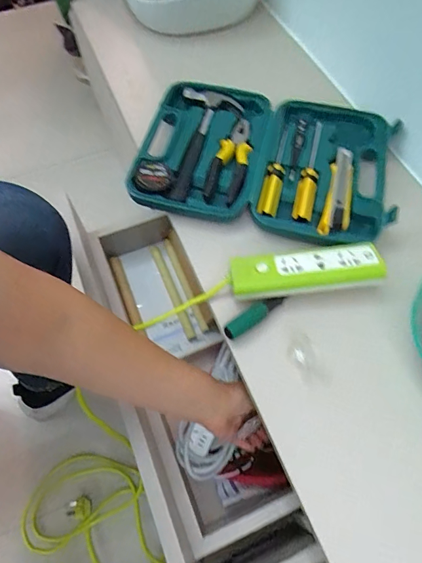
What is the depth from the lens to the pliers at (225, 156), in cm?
55.1
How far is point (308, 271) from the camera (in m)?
0.436
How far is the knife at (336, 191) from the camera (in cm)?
51.7
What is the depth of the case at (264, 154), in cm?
56.0
